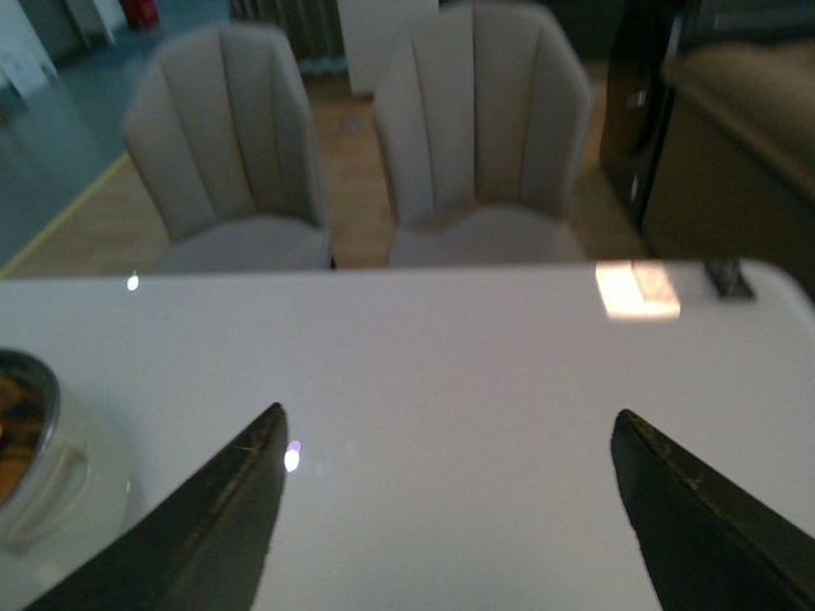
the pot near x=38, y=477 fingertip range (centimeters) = 38.2
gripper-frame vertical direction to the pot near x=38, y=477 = down
